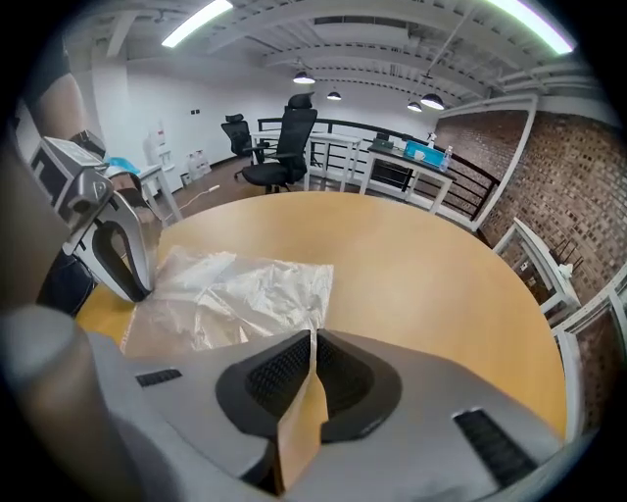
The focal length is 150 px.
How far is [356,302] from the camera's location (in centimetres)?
14.5

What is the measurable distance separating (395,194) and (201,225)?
255.7cm

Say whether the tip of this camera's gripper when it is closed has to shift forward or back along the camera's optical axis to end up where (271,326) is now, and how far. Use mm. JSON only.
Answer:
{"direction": "forward", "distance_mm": 20}

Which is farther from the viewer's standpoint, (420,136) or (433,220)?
(420,136)

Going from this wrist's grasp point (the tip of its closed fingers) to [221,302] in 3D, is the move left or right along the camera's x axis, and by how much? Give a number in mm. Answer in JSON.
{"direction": "left", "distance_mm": 89}

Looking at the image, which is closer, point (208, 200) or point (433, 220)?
point (433, 220)

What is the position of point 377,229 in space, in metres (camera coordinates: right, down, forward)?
(0.103, -0.038, 0.232)

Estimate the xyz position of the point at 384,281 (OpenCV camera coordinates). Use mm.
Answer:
(82, 34, 164)

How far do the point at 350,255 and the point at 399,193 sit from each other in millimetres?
2467

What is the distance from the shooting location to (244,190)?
6.163 ft

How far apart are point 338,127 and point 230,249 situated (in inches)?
117.50

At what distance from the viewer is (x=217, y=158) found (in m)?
2.616

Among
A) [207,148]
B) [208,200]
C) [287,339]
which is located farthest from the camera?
[207,148]

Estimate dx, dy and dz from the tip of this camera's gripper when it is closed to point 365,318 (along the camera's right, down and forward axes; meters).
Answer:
(0.057, 0.011, 0.027)

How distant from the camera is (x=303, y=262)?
17.7 centimetres

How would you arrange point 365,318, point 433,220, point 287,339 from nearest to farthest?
point 287,339 → point 365,318 → point 433,220

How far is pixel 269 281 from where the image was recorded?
149 mm

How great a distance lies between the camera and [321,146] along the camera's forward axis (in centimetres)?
214.6

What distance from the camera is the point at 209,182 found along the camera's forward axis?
2097mm

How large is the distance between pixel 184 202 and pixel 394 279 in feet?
8.487

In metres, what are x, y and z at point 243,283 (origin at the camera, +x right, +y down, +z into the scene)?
(-0.076, 0.033, 0.146)

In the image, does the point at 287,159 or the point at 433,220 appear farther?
the point at 287,159

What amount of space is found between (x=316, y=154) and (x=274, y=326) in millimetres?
2762

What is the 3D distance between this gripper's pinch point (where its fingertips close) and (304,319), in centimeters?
2.8

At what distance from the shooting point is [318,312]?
136 millimetres

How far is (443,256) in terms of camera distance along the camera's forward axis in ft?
0.659

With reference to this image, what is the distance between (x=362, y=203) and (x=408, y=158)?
1156mm
